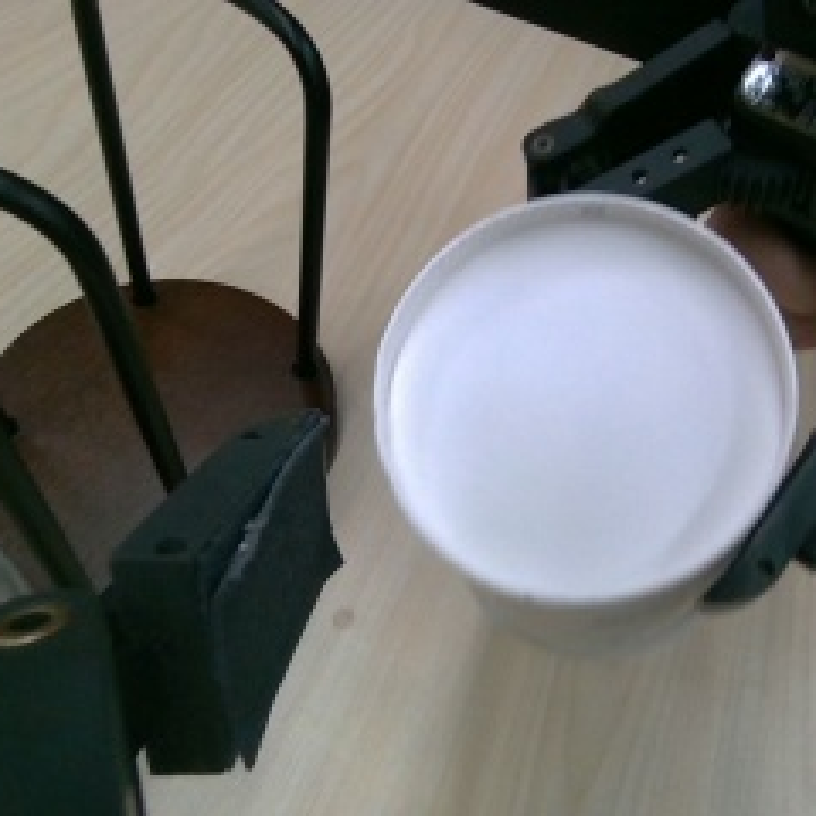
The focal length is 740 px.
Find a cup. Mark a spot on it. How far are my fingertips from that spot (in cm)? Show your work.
Where the fingertips would meet: pixel (570, 457), depth ≈ 11.4 cm
Cup: pixel (589, 375), depth ≈ 9.5 cm
Forward = object depth - fingertip depth = 9.5 - 11.4 = -1.9 cm
Right of the fingertips ≈ 0.1 cm
Down from the fingertips ≈ -1.2 cm
Total distance = sqrt(forward^2 + right^2 + down^2) = sqrt((-1.9)^2 + 0.1^2 + (-1.2)^2) = 2.2 cm
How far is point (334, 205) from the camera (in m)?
0.324
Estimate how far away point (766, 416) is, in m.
0.089
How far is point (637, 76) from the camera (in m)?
0.174
